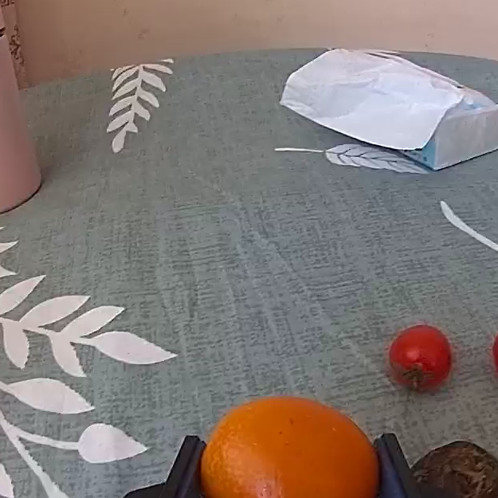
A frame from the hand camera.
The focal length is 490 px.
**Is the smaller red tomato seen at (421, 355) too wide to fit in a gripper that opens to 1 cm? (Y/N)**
Y

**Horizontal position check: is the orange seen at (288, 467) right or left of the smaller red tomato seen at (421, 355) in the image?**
left

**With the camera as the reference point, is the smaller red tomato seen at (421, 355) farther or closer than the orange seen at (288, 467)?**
farther

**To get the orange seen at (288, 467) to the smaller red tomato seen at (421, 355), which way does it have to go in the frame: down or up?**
up

